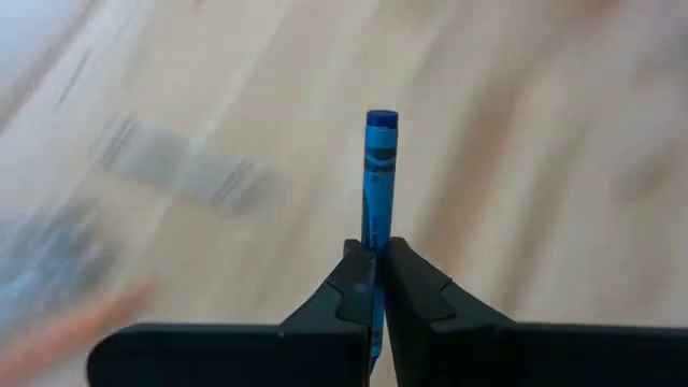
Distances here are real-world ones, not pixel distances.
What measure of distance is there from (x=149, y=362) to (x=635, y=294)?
0.321m

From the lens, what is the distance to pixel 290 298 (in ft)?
0.643

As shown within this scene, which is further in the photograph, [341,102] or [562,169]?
[562,169]

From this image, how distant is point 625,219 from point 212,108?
11.78 inches

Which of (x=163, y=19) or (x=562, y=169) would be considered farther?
(x=562, y=169)

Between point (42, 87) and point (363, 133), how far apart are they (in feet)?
0.575

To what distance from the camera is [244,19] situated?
21.0 centimetres

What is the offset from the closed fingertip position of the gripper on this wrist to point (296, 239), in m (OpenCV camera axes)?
(-0.039, 0.006, 0.091)

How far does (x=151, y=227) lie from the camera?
18.4cm

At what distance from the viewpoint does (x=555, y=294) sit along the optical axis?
0.236 meters

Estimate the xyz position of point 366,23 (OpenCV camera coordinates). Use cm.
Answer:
(1.3, -11.4, 22.9)

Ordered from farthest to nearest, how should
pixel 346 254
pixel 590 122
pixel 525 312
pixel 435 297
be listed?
pixel 590 122 > pixel 525 312 > pixel 346 254 > pixel 435 297

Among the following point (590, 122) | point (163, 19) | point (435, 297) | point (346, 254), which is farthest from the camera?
point (590, 122)

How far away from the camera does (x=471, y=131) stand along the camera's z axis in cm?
23.7

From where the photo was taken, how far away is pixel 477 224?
22.9 cm

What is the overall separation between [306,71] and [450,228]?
0.134 meters

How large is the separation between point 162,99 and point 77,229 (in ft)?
0.266

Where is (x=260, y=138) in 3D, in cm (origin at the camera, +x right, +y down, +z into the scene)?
(-5.0, -3.4, 20.3)

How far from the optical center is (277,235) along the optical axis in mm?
199

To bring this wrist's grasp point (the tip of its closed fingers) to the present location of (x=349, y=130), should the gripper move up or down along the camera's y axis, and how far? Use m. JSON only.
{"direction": "up", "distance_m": 0.060}

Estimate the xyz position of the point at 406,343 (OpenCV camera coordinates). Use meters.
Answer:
(0.013, 0.031, 0.073)

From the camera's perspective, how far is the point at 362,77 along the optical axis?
223 mm

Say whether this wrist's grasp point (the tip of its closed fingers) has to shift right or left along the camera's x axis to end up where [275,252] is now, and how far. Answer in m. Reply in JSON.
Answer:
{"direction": "left", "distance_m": 0.050}

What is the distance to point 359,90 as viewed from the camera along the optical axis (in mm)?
222

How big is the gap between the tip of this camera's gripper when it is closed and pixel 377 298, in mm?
20

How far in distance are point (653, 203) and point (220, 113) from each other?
12.62 inches

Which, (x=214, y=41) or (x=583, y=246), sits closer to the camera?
(x=214, y=41)
